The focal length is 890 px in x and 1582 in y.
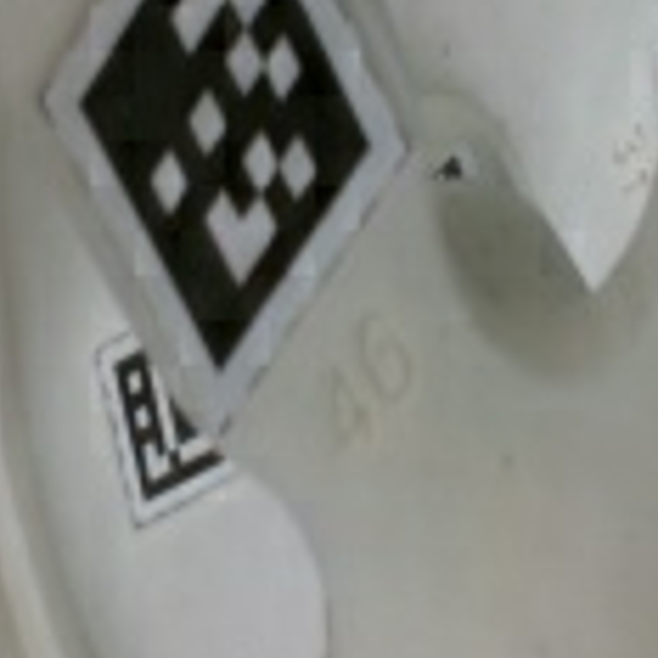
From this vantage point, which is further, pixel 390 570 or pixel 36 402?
pixel 36 402

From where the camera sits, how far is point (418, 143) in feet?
0.27

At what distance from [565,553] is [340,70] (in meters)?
0.04

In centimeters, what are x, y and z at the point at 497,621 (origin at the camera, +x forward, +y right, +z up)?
(9.0, 1.7, -1.7)

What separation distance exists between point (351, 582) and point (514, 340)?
0.02 m

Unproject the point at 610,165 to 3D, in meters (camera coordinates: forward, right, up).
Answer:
(0.189, 0.060, 0.020)

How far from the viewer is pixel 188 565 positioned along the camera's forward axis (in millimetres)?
208

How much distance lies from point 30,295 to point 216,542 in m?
0.05

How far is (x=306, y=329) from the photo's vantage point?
0.281ft

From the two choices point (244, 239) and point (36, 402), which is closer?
point (244, 239)

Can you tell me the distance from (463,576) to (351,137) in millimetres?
27

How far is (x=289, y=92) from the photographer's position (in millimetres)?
82

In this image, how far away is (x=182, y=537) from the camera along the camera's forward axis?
206 mm

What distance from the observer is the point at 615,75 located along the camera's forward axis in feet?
0.61

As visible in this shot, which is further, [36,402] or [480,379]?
[36,402]

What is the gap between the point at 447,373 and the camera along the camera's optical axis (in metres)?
0.09

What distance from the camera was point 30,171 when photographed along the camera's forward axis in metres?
0.19

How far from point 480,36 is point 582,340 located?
0.10m

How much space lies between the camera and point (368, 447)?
8.7cm

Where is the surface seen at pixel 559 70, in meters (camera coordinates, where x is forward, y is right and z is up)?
(0.186, 0.048, 0.031)
